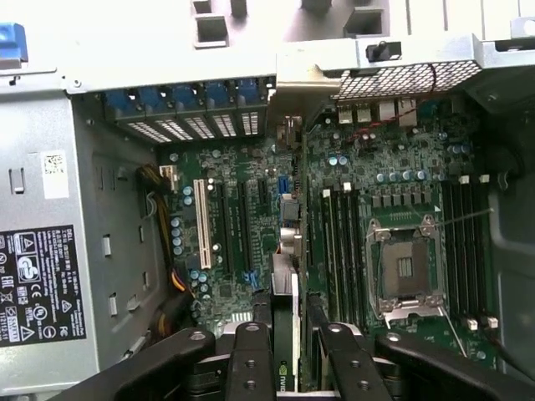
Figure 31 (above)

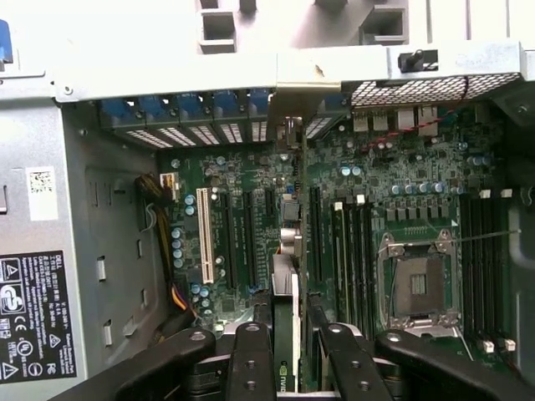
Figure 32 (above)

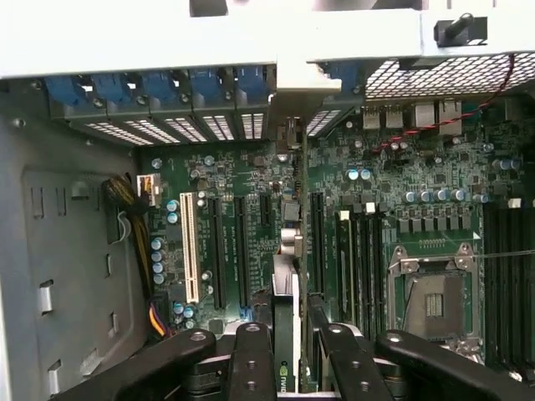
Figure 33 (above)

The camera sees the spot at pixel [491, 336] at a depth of 27.4 cm.
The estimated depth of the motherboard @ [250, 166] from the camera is 26.6 cm.
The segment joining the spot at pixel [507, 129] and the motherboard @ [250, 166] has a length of 21.6 cm.
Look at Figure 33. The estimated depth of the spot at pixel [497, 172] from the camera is 27.1 cm.
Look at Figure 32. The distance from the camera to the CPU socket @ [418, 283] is 31.3 cm.
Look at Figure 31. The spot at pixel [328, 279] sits 33.0 cm from the camera.
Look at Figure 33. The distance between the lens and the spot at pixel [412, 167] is 26.8 cm.
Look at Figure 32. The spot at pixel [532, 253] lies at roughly 29.4 cm from the camera.
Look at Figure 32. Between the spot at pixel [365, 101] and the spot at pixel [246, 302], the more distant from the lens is the spot at pixel [246, 302].
